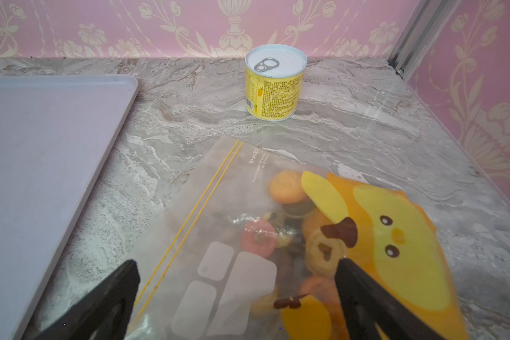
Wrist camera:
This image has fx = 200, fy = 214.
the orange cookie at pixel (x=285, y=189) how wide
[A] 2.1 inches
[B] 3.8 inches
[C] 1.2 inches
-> [C]
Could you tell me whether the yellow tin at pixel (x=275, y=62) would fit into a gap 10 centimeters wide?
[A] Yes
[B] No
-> [A]
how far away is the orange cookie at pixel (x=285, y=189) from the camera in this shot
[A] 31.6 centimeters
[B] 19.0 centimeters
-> [B]
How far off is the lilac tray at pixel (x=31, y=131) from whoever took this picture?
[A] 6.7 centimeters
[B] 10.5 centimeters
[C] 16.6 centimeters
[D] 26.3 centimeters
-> [D]
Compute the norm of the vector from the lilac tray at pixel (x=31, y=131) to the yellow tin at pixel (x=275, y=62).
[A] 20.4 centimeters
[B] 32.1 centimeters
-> [B]
